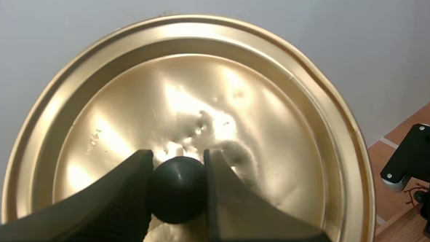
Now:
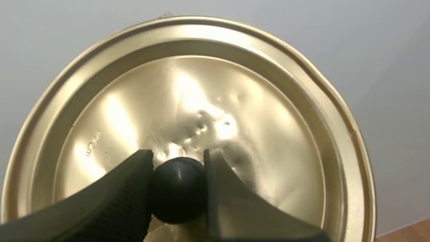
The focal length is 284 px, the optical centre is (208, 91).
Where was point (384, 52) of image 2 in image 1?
out of view
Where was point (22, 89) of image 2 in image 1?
out of view
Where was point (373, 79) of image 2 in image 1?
[306, 14]
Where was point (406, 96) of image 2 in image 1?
[340, 27]
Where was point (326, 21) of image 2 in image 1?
out of view
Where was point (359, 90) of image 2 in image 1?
[293, 29]
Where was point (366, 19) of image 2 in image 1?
out of view
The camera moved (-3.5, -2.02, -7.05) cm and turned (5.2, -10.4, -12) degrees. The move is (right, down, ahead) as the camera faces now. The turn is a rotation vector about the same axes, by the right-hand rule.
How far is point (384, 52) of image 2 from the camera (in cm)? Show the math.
Match in image 1: out of view, so can't triangulate
Estimated depth ≈ 49.2 cm
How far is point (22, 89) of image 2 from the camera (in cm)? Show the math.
Match in image 1: out of view, so can't triangulate
Estimated depth ≈ 40.7 cm
